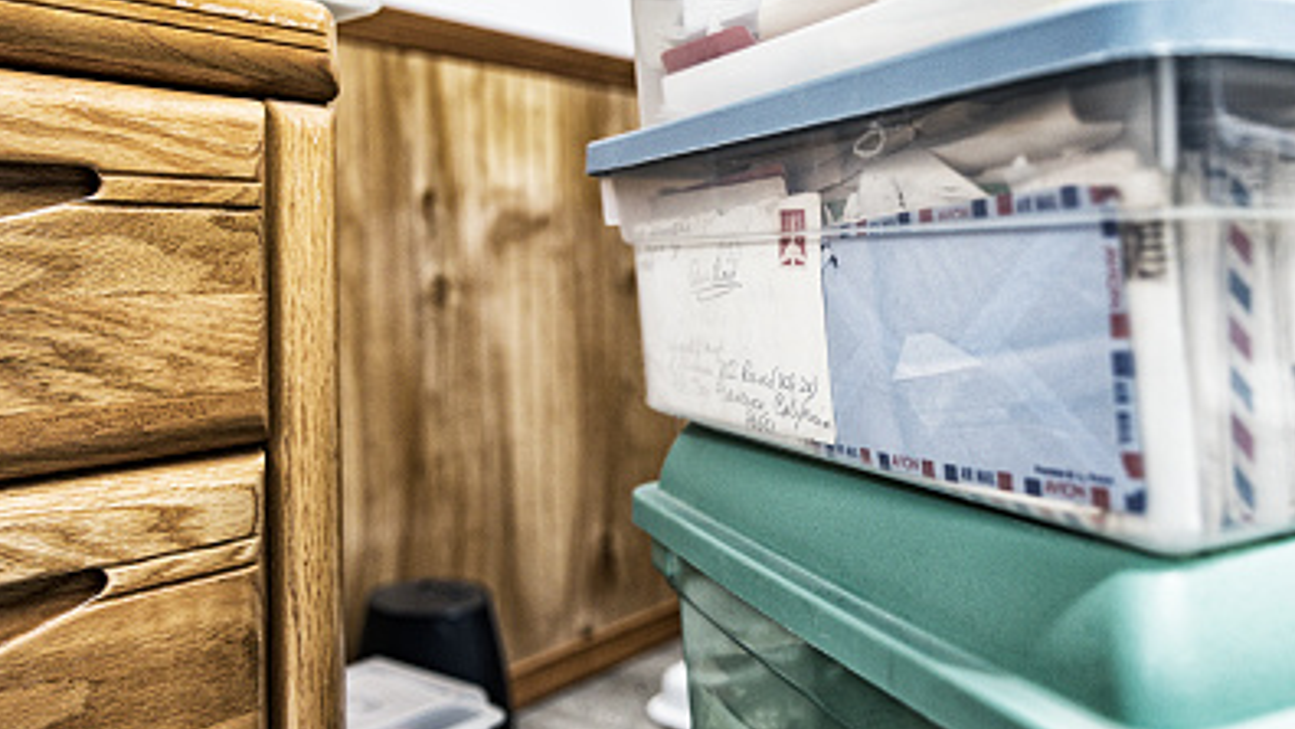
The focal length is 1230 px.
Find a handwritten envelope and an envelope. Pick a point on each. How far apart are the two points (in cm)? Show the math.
Handwritten envelope: at (737, 312), depth ≈ 55.2 cm
Envelope: at (989, 348), depth ≈ 42.3 cm
Offset across the image ≈ 9.1 cm
Depth offset = 55.2 - 42.3 = 12.9 cm
Straight-line distance = √(offset across the image² + depth offset²) = √(9.1² + 12.9²) = 15.8 cm
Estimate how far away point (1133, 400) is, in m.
0.37
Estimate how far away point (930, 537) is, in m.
0.45
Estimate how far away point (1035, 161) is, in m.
0.40
